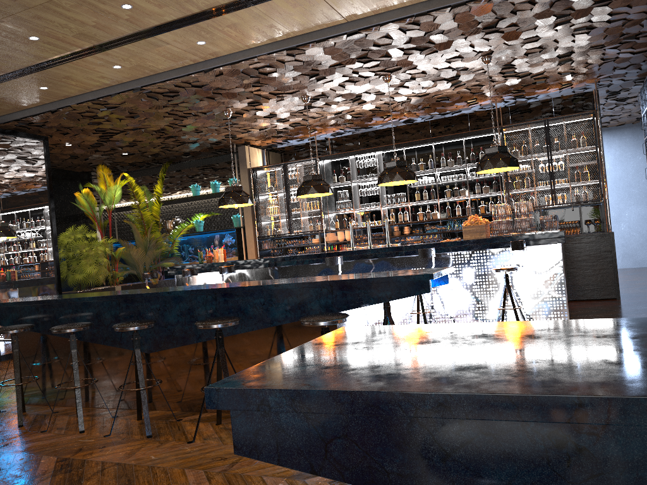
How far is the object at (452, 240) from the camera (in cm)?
753.1
